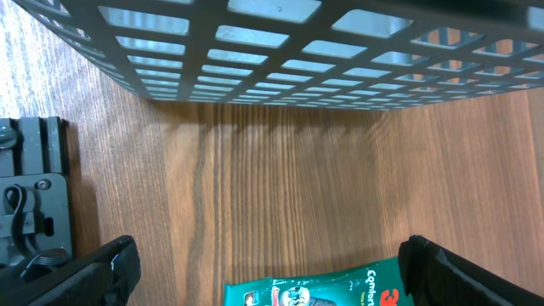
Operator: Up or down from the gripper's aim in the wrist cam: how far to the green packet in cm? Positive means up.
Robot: -22.7
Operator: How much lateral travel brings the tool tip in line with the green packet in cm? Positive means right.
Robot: +11.4
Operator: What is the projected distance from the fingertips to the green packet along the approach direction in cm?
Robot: 16.5
